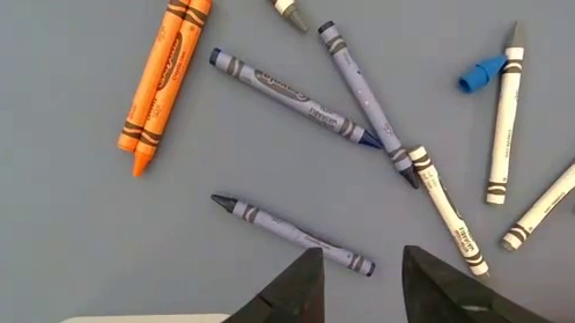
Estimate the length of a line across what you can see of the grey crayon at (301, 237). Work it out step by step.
Actual size ≈ 9.2 cm
Endpoints: (212, 196), (372, 270)
Size in the image = √((372 − 212)² + (270 − 196)²) = 176 px
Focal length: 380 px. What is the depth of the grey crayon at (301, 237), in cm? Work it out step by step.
Distance = focal length × actual size / size in the image = 380 × 9.2 / 176 = 19.9 cm
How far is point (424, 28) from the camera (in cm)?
18.3
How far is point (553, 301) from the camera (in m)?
0.213
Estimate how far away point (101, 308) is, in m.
0.203
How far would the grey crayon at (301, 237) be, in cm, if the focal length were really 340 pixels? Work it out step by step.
Distance = focal length × actual size / size in the image = 340 × 9.2 / 176 = 17.8 cm
